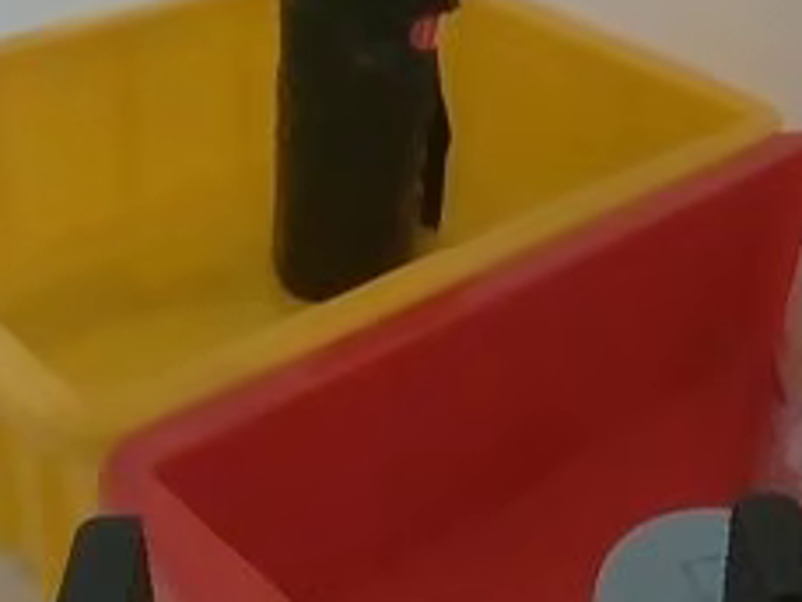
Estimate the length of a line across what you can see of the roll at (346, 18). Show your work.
Real size ≈ 4.4 cm
Endpoints: (280, 10), (440, 30)
Size in the image = √((440 − 280)² + (30 − 10)²) = 161 px
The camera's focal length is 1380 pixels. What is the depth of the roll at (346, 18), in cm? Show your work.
Distance = focal length × real size ÷ size in the image = 1380 × 4.4 ÷ 161 = 37.7 cm
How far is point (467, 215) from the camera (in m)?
0.470
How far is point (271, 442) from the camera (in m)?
0.274
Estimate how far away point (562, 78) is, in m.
0.439
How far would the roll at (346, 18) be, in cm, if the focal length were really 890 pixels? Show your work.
Distance = focal length × real size ÷ size in the image = 890 × 4.4 ÷ 161 = 24.3 cm
